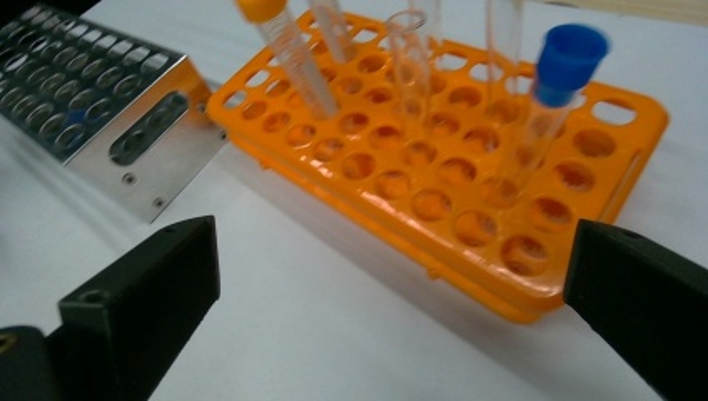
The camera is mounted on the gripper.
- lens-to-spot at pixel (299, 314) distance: 20.6 cm
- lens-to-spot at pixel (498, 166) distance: 17.3 cm
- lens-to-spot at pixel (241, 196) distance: 26.3 cm
